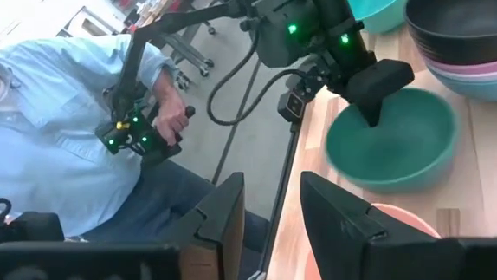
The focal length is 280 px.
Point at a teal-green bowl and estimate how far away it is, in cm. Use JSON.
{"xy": [393, 157], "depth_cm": 38.5}
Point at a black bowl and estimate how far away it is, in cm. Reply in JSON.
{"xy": [462, 7], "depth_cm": 34.4}
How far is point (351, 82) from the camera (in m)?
0.327
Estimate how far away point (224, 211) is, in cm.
7.4
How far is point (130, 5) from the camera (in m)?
3.649
